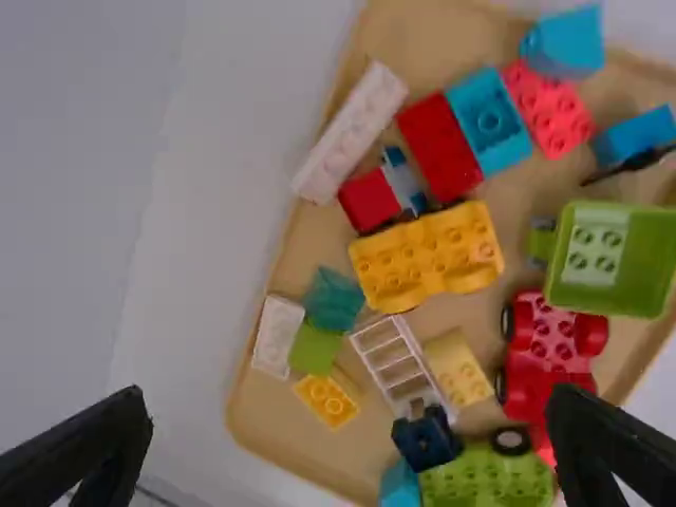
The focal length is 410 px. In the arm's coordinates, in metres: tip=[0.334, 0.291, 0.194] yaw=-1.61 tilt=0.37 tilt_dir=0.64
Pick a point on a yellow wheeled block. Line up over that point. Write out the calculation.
Yellow wheeled block: at (428, 257)
Going straight down, the gripper lands at: (415, 261)
Error right in the image ≈ 0.009 m
Error up in the image ≈ 0.003 m
Image right, in the arm's axes = (cos(yaw), sin(yaw)) = (cos(-1.61), sin(-1.61)) = (-0.039, -0.999)
Image up, in the arm's axes = (-sin(yaw), cos(yaw)) = (0.999, -0.039)
Move = error right · image right + error up · image up = 0.009 · (-0.039, -0.999) + 0.003 · (0.999, -0.039) = (0.003, -0.009) m
Goal = tip + move = (0.334, 0.291) + (0.003, -0.009) = (0.337, 0.282) m
Length of the move = √(0.003² + (-0.009)²) = 0.009 m
Lined up before moving (within 0.02 m)? 0.009 < 0.02, so yes
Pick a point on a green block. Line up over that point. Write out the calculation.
Green block: at (315, 350)
Going straight down, the gripper lands at: (415, 261)
Error right in the image ≈ -0.073 m
Error up in the image ≈ -0.071 m
Image right, in the arm's axes = (cos(yaw), sin(yaw)) = (cos(-1.61), sin(-1.61)) = (-0.039, -0.999)
Image up, in the arm's axes = (-sin(yaw), cos(yaw)) = (0.999, -0.039)
Move = error right · image right + error up · image up = -0.073 · (-0.039, -0.999) + (-0.071) · (0.999, -0.039) = (-0.068, 0.076) m
Goal = tip + move = (0.334, 0.291) + (-0.068, 0.076) = (0.266, 0.367) m
Length of the move = √((-0.068)² + 0.076²) = 0.102 m
Lined up before moving (within 0.02 m)? 0.102 ≥ 0.02, so no
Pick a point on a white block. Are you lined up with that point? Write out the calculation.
White block: at (351, 131)
Going straight down, the gripper lands at: (415, 261)
Error right in the image ≈ -0.044 m
Error up in the image ≈ 0.086 m
Image right, in the arm's axes = (cos(yaw), sin(yaw)) = (cos(-1.61), sin(-1.61)) = (-0.039, -0.999)
Image up, in the arm's axes = (-sin(yaw), cos(yaw)) = (0.999, -0.039)
Move = error right · image right + error up · image up = -0.044 · (-0.039, -0.999) + 0.086 · (0.999, -0.039) = (0.088, 0.041) m
Goal = tip + move = (0.334, 0.291) + (0.088, 0.041) = (0.422, 0.332) m
Length of the move = √(0.088² + 0.041²) = 0.097 m
Lined up (within 0.02 m)? 0.097 ≥ 0.02, so no
